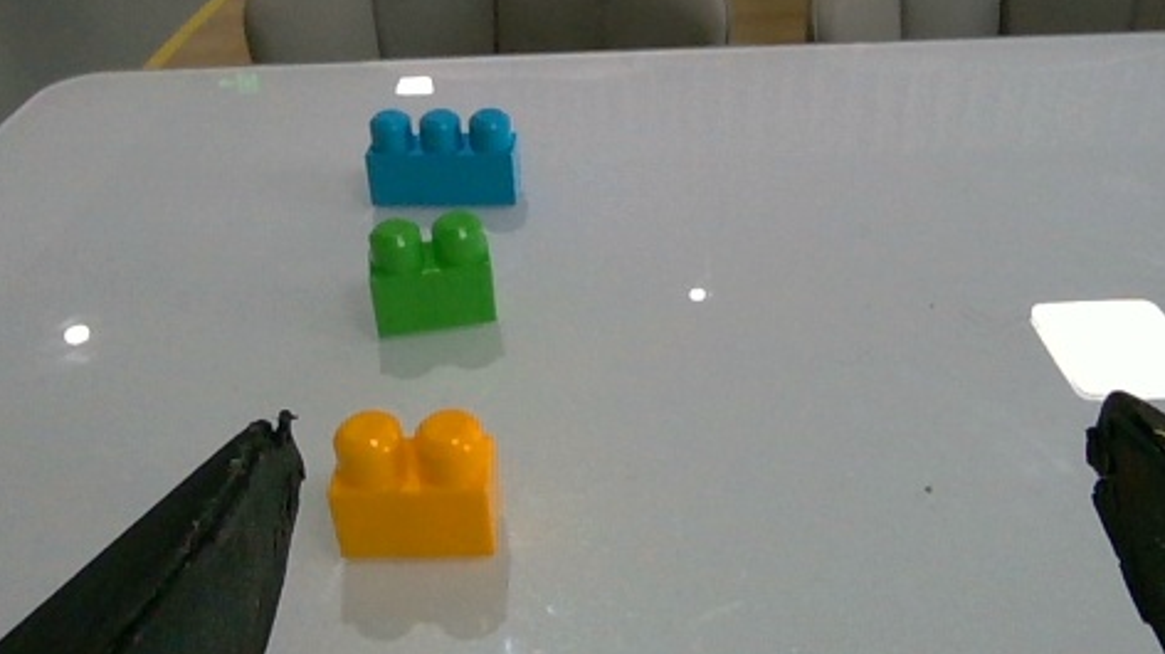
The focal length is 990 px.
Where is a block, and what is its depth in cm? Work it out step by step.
Position in the image: (410, 497)
Edges: (329, 484), (497, 484)
Size in the image = 497 − 329 = 168 px
Actual size ≈ 6.5 cm
Depth = focal length × actual size / size in the image = 990 × 6.5 / 168 = 38.3 cm
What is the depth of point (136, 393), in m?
0.501
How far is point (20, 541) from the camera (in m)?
0.421
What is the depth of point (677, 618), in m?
0.374
